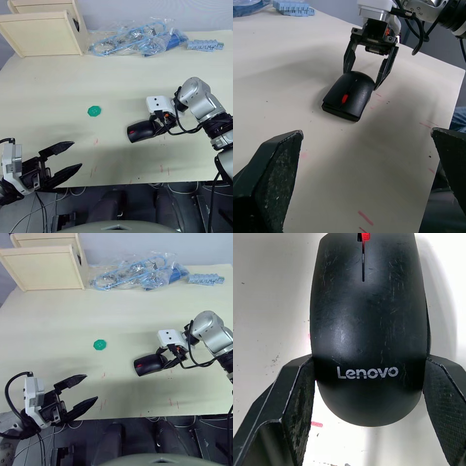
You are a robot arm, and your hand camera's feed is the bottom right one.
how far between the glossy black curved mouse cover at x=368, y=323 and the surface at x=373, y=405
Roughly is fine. Roughly 0.04 m
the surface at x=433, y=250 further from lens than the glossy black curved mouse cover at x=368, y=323 Yes
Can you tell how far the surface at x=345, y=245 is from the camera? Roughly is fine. Roughly 0.10 m
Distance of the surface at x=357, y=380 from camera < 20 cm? Yes
